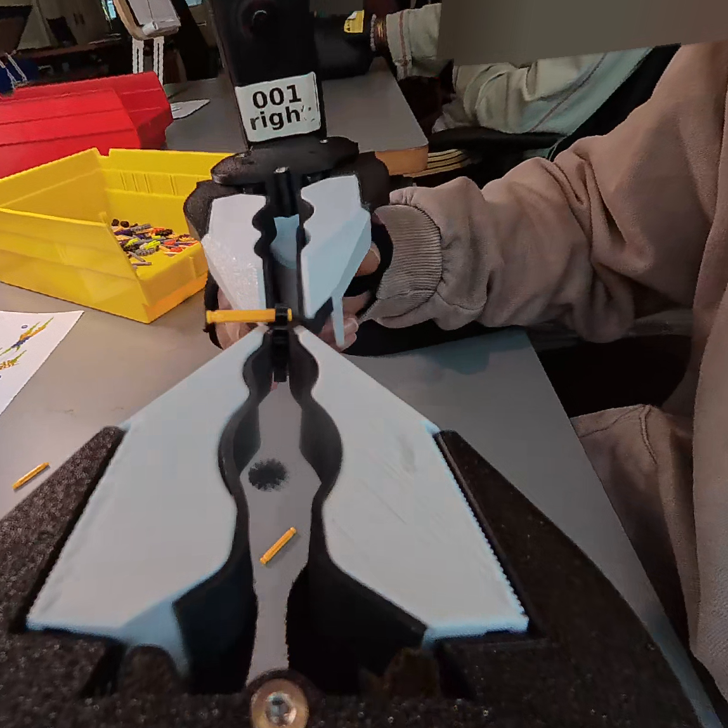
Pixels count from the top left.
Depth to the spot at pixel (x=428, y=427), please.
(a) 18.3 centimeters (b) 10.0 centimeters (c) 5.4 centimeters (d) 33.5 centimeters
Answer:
b
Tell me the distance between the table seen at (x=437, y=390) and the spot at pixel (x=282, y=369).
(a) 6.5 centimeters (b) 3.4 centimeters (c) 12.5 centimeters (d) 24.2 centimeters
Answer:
d
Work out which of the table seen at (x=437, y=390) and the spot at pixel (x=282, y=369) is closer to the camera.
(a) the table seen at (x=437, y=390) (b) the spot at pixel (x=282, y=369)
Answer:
b
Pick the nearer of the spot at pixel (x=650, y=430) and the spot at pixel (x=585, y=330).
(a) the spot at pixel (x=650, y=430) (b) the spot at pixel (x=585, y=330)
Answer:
a
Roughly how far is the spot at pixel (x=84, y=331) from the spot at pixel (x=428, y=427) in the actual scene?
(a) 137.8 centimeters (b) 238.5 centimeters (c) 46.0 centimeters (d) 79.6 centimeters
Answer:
c
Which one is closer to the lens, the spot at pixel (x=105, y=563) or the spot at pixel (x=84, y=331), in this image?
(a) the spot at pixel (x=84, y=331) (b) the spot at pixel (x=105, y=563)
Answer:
b
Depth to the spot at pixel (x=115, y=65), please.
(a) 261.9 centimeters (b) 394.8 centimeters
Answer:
b
